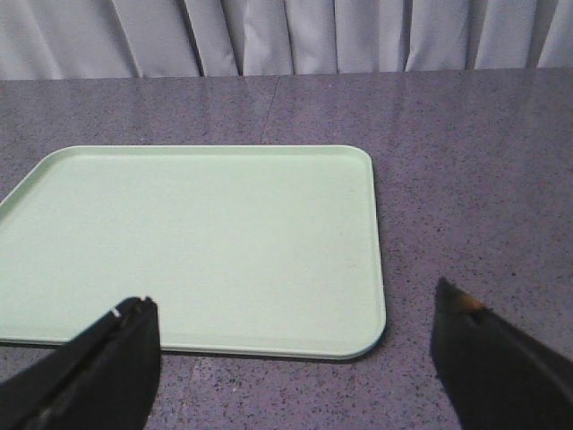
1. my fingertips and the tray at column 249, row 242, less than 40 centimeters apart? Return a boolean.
True
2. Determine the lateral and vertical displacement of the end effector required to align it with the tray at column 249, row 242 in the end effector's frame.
Left 3.6 centimeters; down 10.0 centimeters
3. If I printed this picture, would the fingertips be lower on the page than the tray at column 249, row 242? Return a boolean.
True
